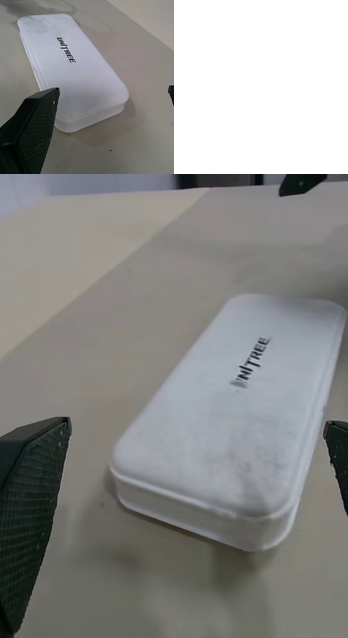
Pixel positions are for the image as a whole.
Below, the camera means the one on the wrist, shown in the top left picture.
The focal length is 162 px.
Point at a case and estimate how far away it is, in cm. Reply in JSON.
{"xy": [73, 69], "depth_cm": 18.4}
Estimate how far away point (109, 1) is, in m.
0.42
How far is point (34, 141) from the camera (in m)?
0.07
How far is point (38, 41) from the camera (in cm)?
21.0
